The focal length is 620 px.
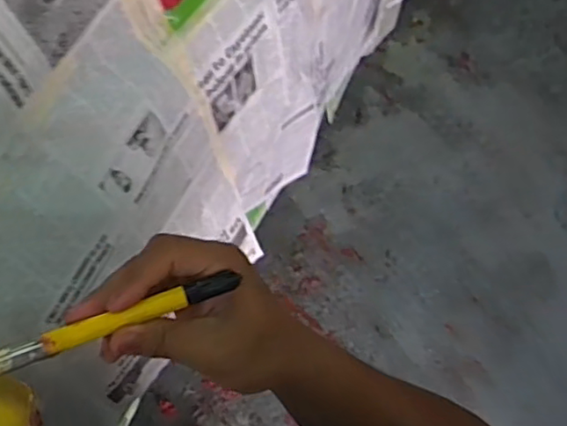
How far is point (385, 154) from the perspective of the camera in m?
1.94

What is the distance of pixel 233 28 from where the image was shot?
0.69m

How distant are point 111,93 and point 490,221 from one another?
1.56 meters

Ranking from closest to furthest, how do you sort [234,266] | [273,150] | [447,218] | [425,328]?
[234,266], [273,150], [425,328], [447,218]

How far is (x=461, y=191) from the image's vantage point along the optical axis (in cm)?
196.8

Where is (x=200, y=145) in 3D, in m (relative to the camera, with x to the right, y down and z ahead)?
(-0.093, -0.076, 0.688)

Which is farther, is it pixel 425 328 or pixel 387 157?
pixel 387 157

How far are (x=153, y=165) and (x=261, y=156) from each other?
1.020 feet

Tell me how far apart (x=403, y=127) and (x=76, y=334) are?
1.78 metres

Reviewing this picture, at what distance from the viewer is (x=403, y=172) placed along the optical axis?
1.93 m

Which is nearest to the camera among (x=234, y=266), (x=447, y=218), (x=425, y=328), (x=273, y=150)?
(x=234, y=266)

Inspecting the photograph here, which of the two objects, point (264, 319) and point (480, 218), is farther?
point (480, 218)

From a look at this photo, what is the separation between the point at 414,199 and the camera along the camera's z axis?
6.232ft

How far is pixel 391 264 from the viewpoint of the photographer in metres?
1.77

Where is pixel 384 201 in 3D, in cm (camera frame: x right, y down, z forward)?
(28.5, -3.2, 185.6)

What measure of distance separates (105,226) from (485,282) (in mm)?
1430

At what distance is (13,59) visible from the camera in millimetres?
454

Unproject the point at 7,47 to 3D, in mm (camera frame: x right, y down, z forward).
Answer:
(-210, -127, 447)

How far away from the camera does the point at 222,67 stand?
68.5 centimetres

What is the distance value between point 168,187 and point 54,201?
5.99 inches

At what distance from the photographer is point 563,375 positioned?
1.78 meters

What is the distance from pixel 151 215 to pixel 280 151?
39.8 centimetres

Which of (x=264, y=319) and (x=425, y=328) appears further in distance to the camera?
(x=425, y=328)
